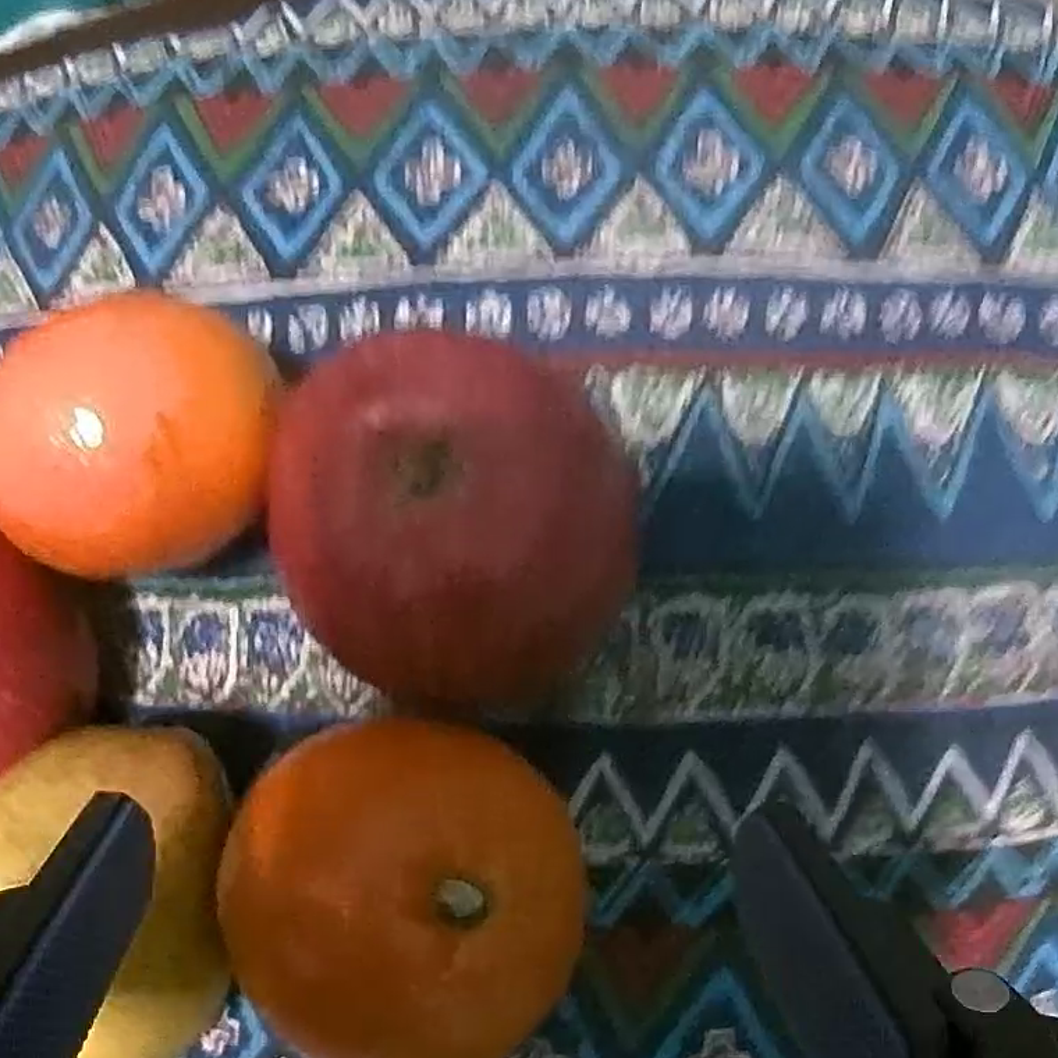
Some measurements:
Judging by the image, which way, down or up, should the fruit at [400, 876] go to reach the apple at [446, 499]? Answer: Up
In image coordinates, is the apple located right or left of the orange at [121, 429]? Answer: Right
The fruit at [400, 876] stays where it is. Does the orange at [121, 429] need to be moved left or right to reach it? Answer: Right
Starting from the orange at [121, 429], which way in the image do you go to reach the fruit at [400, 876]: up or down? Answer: Down
